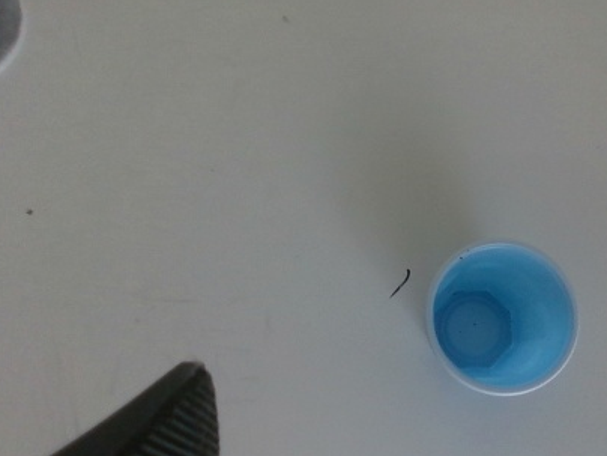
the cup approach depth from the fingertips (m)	0.24
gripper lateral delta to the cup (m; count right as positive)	0.06
